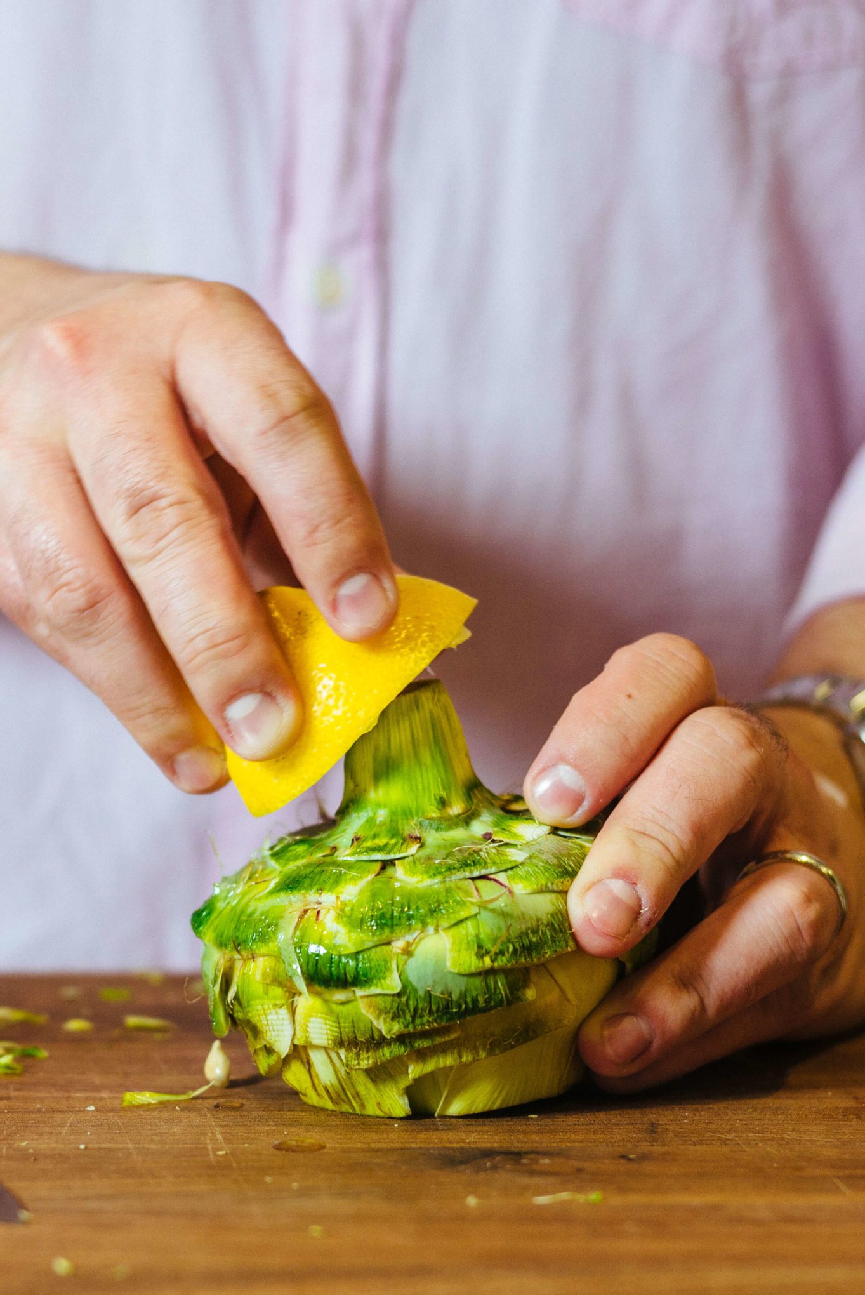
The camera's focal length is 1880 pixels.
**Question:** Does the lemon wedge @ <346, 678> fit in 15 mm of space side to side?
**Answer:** No.

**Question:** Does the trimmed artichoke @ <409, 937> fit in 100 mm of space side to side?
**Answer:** Yes.

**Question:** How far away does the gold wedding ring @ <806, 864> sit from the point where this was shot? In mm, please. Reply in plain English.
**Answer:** Relative to the camera, the gold wedding ring @ <806, 864> sits at a depth of 404 mm.

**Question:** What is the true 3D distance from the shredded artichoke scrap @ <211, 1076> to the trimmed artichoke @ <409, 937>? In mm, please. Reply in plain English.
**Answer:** Going straight from the shredded artichoke scrap @ <211, 1076> to the trimmed artichoke @ <409, 937> covers 68 mm.

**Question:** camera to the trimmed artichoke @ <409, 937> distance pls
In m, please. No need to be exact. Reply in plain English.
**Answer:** Measured from the camera, the trimmed artichoke @ <409, 937> is 0.35 m away.

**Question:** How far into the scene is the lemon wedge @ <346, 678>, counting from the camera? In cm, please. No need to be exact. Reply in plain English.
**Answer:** The depth of the lemon wedge @ <346, 678> is 38 cm.

